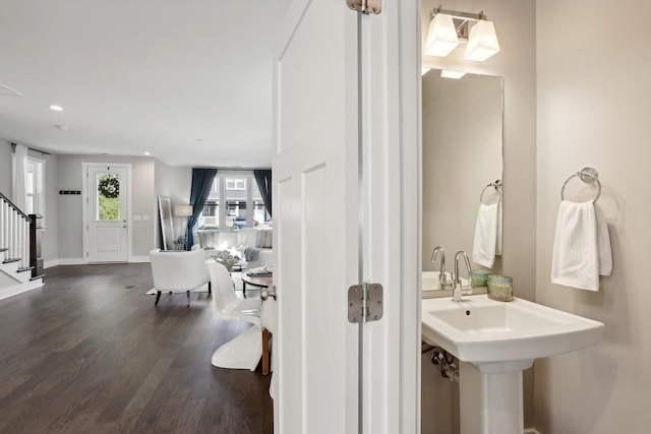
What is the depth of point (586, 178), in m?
1.472
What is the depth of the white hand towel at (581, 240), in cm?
143.9
